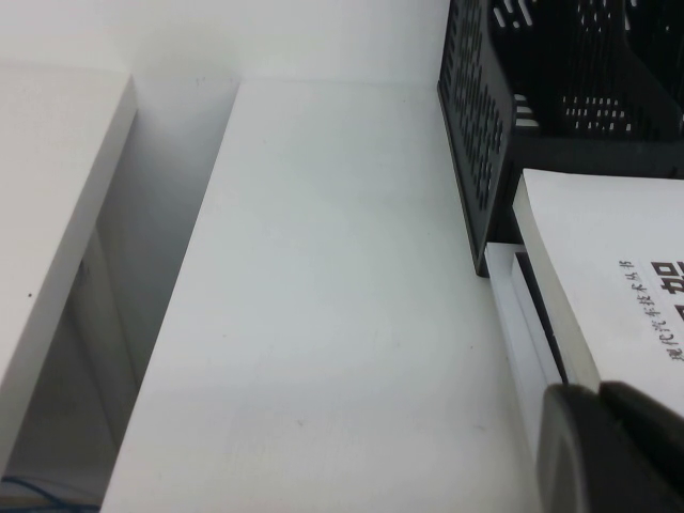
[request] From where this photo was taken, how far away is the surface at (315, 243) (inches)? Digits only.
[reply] 16.4
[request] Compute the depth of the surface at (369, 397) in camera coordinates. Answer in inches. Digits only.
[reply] 12.6
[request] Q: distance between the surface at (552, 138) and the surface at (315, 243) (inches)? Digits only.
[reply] 6.2
